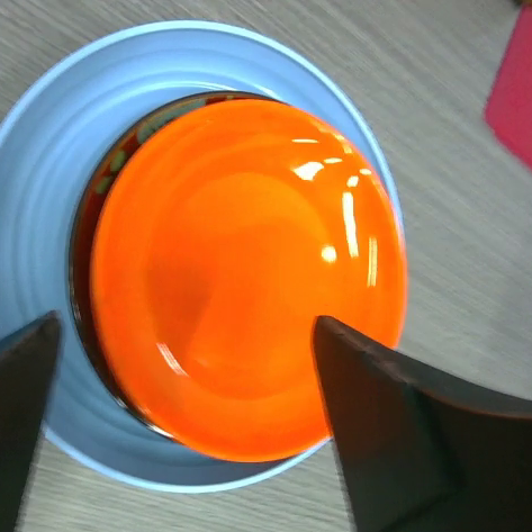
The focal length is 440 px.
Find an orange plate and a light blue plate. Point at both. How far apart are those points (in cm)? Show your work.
Orange plate: at (245, 264), depth ≈ 19.3 cm
Light blue plate: at (26, 225), depth ≈ 17.5 cm
Offset in the image plane ≈ 9.0 cm
Depth offset = 19.3 − 17.5 = 1.8 cm
Distance = √(offset in the image plane² + depth offset²) = √(9.0² + 1.8²) = 9.2 cm
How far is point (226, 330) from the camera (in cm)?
18.9
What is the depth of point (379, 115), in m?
0.254
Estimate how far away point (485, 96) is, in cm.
28.8
